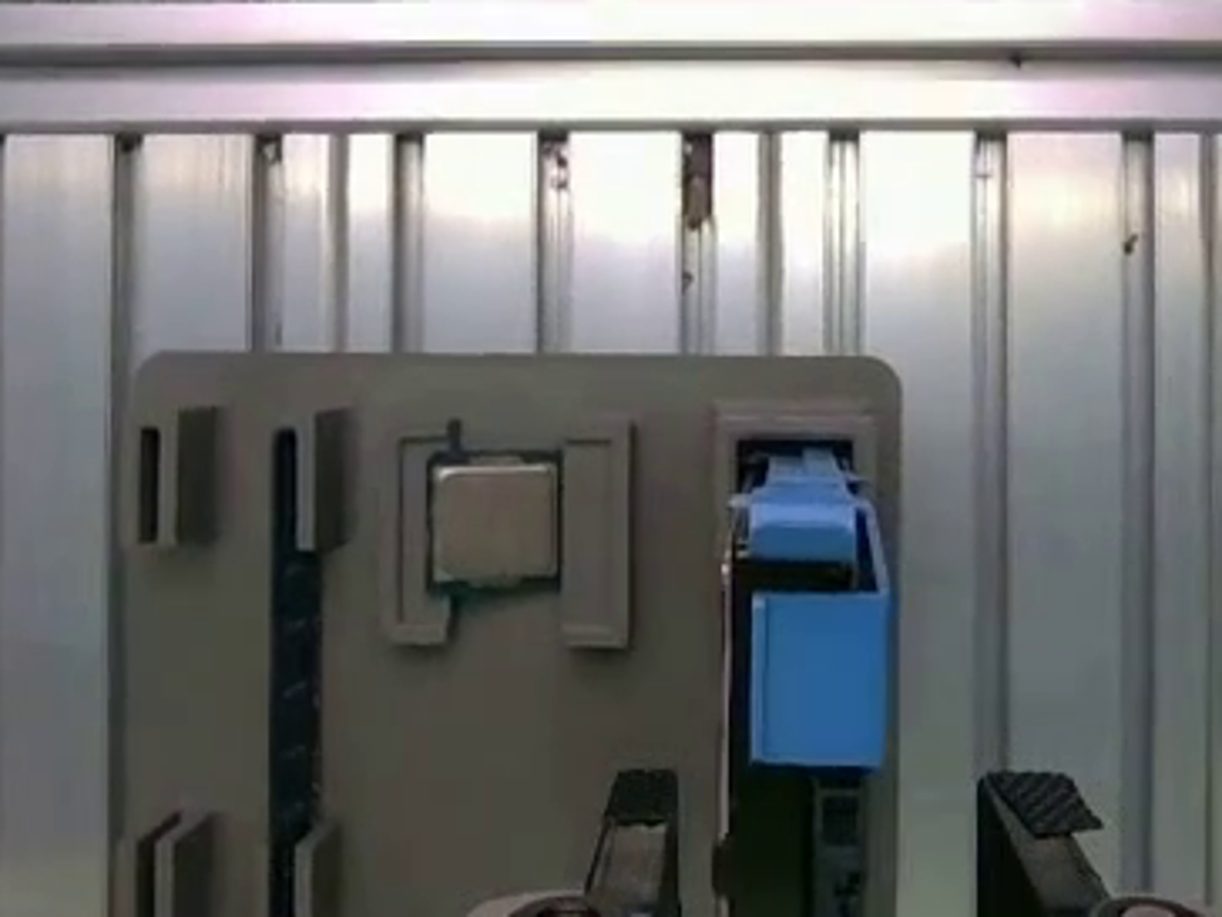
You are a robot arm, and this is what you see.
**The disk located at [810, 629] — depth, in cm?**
20.3 centimeters.

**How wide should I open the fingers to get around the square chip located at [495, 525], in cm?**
3.3 centimeters.

